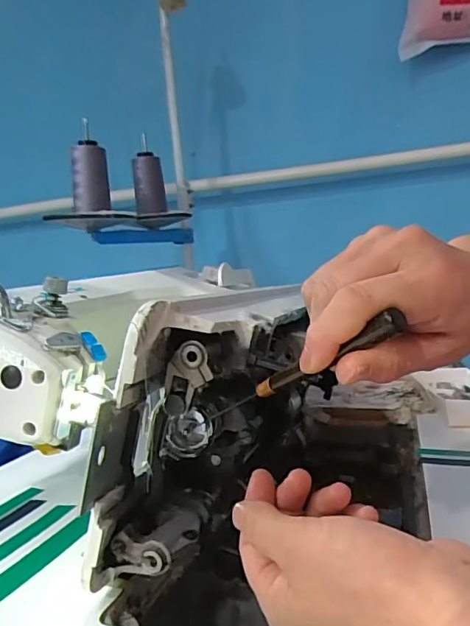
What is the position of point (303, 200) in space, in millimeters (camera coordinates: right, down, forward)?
(141, -233, 1035)

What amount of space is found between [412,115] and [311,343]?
0.941 meters

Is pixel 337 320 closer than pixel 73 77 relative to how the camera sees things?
Yes

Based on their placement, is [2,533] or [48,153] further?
[48,153]

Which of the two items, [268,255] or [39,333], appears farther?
[268,255]

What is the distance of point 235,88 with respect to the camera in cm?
105.0

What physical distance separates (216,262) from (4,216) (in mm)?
503

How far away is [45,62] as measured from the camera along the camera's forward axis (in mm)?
949

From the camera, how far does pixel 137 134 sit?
1068 mm

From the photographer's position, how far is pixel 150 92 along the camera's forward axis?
970 millimetres

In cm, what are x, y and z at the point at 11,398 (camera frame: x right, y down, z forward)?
(-14.9, 5.7, 33.3)

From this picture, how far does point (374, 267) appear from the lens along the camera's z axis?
9.01 inches

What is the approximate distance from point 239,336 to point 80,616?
18.5cm

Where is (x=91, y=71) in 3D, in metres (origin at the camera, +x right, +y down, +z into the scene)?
(-0.277, -0.467, 0.964)

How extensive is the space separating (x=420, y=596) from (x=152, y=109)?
99.5cm

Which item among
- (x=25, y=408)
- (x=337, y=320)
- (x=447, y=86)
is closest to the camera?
(x=337, y=320)

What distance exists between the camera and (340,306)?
218mm

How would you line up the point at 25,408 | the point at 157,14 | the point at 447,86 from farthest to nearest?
the point at 447,86 > the point at 157,14 > the point at 25,408

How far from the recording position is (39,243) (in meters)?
1.240

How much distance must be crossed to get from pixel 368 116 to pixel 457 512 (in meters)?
0.835

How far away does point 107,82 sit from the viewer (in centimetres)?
99.6

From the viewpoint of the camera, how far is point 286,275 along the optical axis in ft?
3.784

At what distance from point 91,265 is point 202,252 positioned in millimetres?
349
